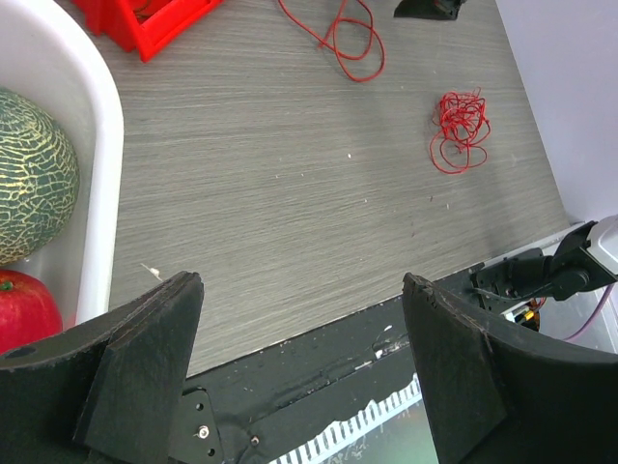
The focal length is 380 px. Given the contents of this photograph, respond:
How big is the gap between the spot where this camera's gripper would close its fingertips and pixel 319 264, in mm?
285

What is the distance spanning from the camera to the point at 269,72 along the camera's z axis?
0.454 meters

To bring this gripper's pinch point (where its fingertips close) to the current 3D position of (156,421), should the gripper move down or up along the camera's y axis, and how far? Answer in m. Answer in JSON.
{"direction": "down", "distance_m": 0.033}

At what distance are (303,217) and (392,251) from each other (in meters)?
0.136

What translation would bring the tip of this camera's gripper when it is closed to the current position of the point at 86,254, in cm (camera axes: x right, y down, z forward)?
(-11.4, -0.7, 4.8)

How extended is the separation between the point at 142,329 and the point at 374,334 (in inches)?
15.32

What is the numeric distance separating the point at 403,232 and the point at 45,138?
407 millimetres

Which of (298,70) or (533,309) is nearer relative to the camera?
(298,70)

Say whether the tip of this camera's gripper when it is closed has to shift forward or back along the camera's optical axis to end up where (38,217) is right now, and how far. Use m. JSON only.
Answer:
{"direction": "forward", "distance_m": 0.076}

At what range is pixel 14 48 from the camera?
0.725 ft

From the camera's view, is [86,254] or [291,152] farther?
[291,152]

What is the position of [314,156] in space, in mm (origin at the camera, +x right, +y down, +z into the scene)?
(5, -94, 461)

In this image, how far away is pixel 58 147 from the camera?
0.774 ft

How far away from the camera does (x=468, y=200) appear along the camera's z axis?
60.0 centimetres

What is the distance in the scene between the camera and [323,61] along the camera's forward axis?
0.502 m

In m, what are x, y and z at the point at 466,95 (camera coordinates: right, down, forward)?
(0.275, -0.243, 0.659)

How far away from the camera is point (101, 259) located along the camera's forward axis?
19.8 centimetres

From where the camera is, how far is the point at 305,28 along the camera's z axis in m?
0.496

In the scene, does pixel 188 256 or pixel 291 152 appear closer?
pixel 188 256

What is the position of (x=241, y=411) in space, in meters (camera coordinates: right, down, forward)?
(-0.064, 0.166, 0.354)

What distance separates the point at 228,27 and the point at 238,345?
0.355m

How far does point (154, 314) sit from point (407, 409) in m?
0.430

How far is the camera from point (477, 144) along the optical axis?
0.644m

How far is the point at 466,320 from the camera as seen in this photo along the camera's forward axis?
0.305 ft

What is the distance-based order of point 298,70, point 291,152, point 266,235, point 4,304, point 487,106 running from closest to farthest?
point 4,304 < point 266,235 < point 291,152 < point 298,70 < point 487,106

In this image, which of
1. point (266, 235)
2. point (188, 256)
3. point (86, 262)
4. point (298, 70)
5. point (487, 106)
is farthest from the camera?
point (487, 106)

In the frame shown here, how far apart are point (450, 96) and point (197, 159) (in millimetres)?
452
